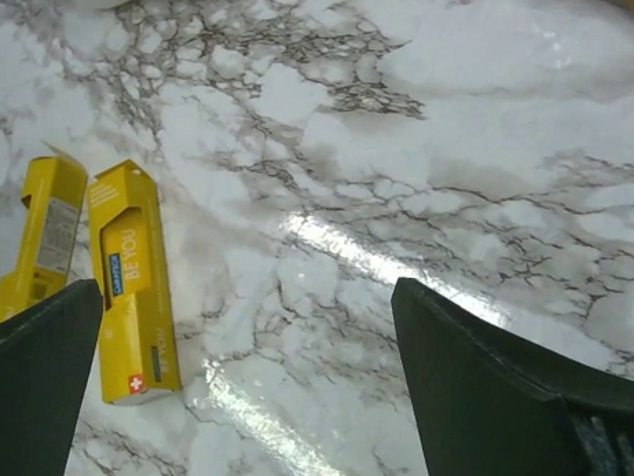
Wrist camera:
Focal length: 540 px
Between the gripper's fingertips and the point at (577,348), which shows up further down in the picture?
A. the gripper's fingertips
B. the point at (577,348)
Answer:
B. the point at (577,348)
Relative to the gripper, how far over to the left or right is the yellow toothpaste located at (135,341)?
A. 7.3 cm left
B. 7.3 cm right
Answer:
A. 7.3 cm left
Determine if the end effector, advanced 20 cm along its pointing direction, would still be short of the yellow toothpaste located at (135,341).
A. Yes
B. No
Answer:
B. No
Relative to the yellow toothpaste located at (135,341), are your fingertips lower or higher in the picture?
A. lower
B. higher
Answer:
B. higher
